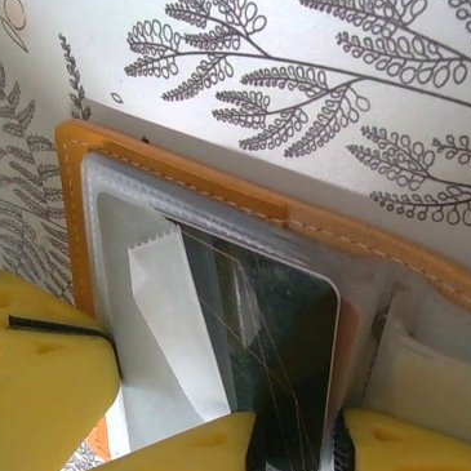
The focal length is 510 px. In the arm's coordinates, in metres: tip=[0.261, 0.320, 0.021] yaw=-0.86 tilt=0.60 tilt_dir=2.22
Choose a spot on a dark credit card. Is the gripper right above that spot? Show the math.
Dark credit card: pixel (276, 320)
Where the gripper would land: (299, 434)
Gap right in the image ≈ -0.002 m
Gap up in the image ≈ 0.025 m
Image right, in the arm's axes = (cos(yaw), sin(yaw)) = (cos(-0.86), sin(-0.86)) = (0.652, -0.758)
Image up, in the arm's axes = (-sin(yaw), cos(yaw)) = (0.758, 0.652)
Move = gap right * image right + gap up * image up = -0.002 * (0.652, -0.758) + 0.025 * (0.758, 0.652) = (0.018, 0.018) m
New position = tip + move = (0.261, 0.320) + (0.018, 0.018) = (0.279, 0.338) m
Distance to move = sqrt(0.018^2 + 0.018^2) = 0.025 m
Lined up (within 0.02 m)? 0.025 >= 0.02, so no
